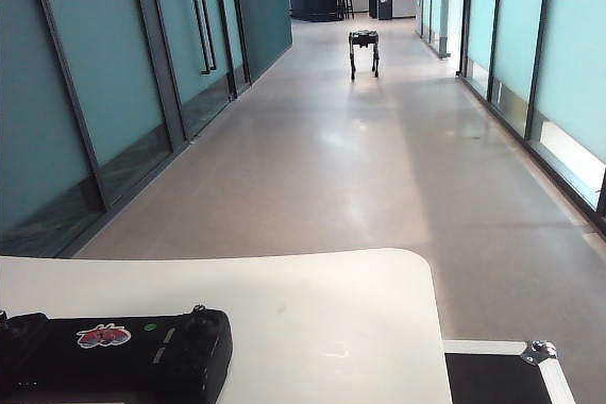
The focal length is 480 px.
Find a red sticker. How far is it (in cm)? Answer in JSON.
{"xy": [102, 335], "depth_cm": 44.2}
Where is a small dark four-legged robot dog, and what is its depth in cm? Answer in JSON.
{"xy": [362, 37], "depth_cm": 552.5}
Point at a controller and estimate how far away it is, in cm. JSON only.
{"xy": [175, 356], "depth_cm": 39.5}
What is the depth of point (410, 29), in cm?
752.7
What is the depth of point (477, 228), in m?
2.20
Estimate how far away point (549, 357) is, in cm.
71.1
